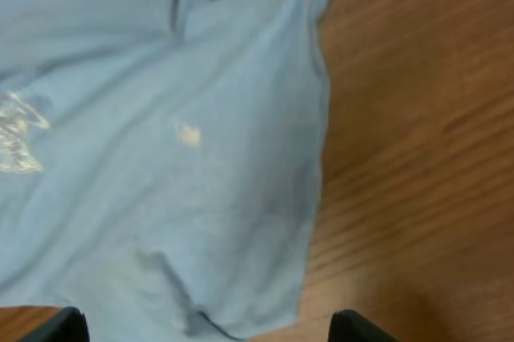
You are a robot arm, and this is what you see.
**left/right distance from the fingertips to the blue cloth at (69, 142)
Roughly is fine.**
To line the gripper up with the blue cloth at (69, 142), it needs to move 101mm left.

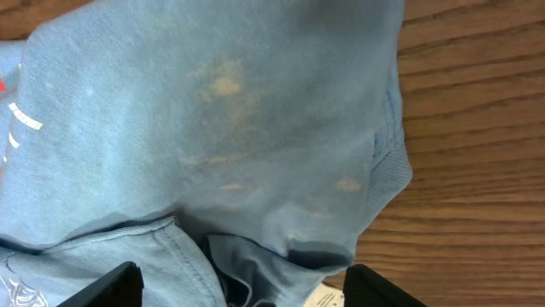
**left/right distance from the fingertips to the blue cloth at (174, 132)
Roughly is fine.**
To line the gripper up with the blue cloth at (174, 132), it needs to move 32mm left.

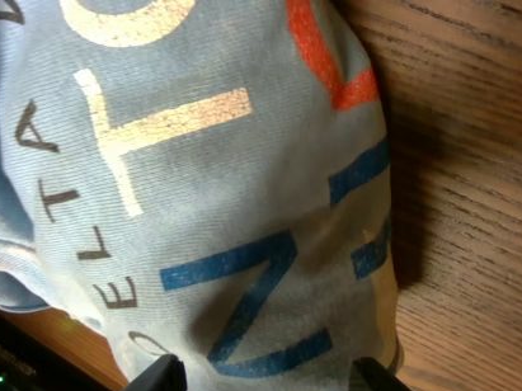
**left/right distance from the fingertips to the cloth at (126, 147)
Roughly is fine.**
To line the gripper up with the cloth at (126, 147), it needs to move 28mm left.

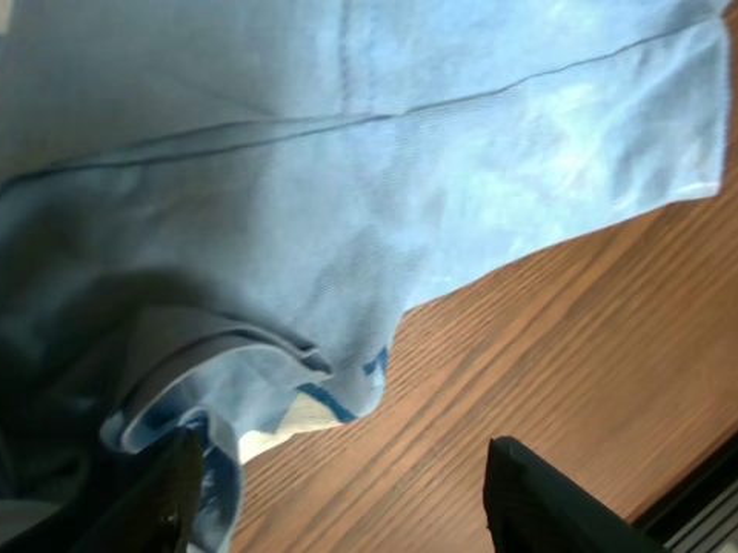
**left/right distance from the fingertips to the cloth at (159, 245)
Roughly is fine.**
To line the gripper up with the cloth at (159, 245), it needs to move 49mm left.

